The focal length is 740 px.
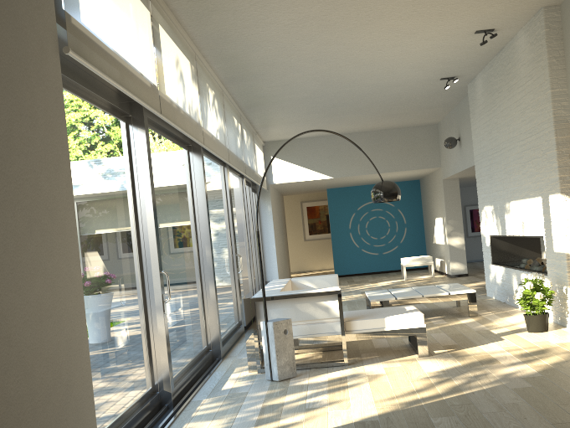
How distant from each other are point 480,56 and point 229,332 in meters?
4.40

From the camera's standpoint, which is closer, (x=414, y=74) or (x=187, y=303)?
(x=187, y=303)

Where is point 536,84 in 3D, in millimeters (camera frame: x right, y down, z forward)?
(2503, -1286, 7405)

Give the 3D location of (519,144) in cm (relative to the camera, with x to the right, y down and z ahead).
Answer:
(260, -77, 824)

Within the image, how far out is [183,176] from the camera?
22.6ft

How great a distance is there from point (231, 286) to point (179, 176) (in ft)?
7.75

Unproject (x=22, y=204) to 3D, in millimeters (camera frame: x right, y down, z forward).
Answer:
(-990, -34, 2813)

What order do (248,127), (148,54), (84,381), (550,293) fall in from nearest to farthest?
1. (84,381)
2. (148,54)
3. (550,293)
4. (248,127)

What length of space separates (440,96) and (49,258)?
9.35 m

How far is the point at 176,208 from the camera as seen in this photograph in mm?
6381

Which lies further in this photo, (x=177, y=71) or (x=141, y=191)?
(x=177, y=71)

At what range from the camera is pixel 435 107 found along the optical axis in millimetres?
12560

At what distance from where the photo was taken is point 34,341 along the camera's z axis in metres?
2.79

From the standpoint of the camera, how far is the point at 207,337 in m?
7.18

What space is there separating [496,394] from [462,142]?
8.13 metres

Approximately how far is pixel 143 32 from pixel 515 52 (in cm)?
461

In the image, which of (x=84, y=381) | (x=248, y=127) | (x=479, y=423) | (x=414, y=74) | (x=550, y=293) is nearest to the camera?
(x=84, y=381)

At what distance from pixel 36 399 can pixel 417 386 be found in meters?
3.09

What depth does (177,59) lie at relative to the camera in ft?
20.7

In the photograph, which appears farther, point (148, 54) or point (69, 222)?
point (148, 54)

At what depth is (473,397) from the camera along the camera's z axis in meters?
4.68

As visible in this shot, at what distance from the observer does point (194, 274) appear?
22.7 feet

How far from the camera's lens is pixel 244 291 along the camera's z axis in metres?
9.98
